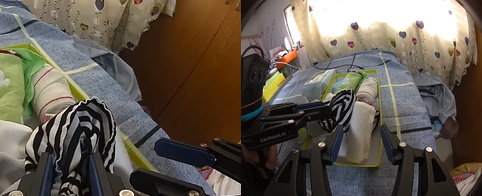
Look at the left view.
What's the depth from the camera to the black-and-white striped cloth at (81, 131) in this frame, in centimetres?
It's about 13.1 cm away.
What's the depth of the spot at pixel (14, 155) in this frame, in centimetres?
It's about 11.8 cm away.
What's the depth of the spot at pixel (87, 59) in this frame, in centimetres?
It's about 34.3 cm away.
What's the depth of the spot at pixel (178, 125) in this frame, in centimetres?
It's about 100.1 cm away.
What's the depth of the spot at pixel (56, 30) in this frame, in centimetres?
It's about 36.4 cm away.
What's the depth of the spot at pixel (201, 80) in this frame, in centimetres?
It's about 85.8 cm away.
